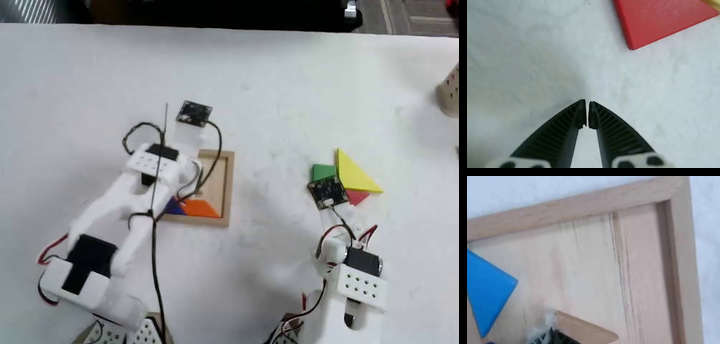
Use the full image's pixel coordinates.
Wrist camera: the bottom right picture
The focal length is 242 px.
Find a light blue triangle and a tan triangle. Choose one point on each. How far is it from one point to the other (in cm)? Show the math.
Light blue triangle: at (482, 287), depth ≈ 11.0 cm
Tan triangle: at (583, 329), depth ≈ 11.9 cm
Difference in the image plane ≈ 5.1 cm
Depth difference = 11.9 - 11.0 = 0.9 cm
Straight-line distance = √(difference in the image plane² + depth difference²) = √(5.1² + 0.9²) = 5.2 cm
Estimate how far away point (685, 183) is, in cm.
9.8
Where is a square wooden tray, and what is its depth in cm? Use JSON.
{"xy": [557, 208], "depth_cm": 10.1}
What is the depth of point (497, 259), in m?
0.111
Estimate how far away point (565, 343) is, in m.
0.118
